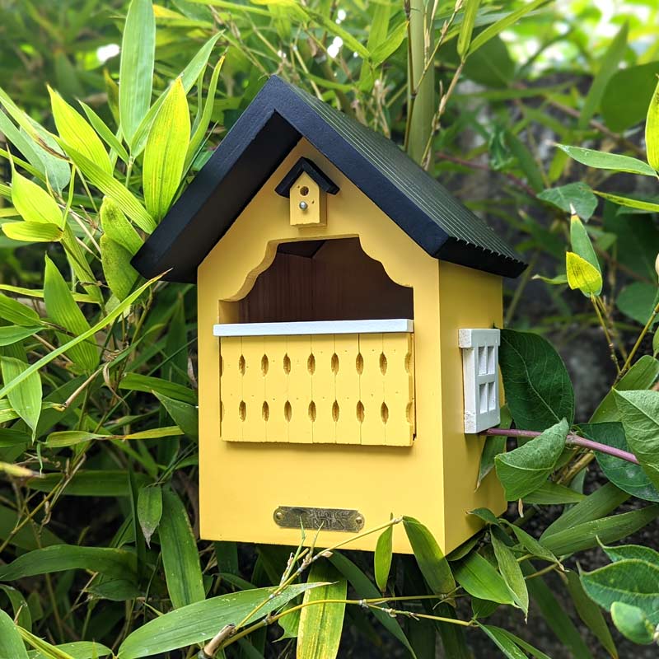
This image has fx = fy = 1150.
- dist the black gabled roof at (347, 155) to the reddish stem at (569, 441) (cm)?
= 18.1
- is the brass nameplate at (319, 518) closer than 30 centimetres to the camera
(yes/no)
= no
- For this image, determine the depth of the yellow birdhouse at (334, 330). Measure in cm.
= 57.1
